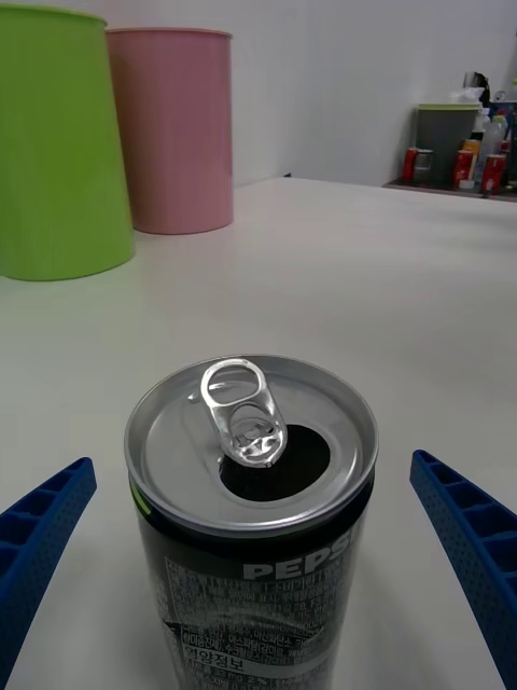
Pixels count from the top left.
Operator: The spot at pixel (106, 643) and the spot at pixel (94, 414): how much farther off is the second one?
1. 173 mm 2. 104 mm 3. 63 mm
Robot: 2
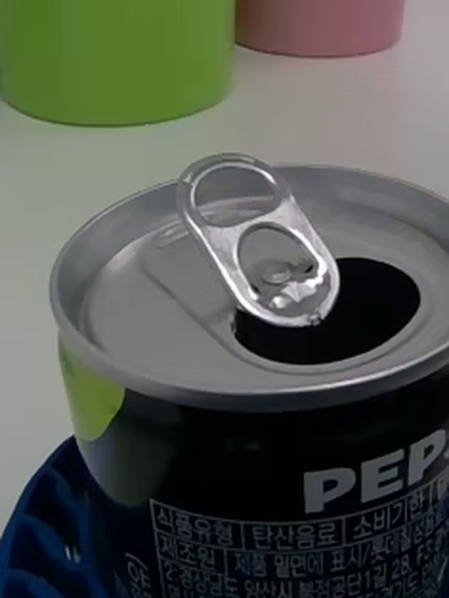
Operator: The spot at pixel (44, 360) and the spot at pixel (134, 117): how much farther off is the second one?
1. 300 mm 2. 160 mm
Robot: 2
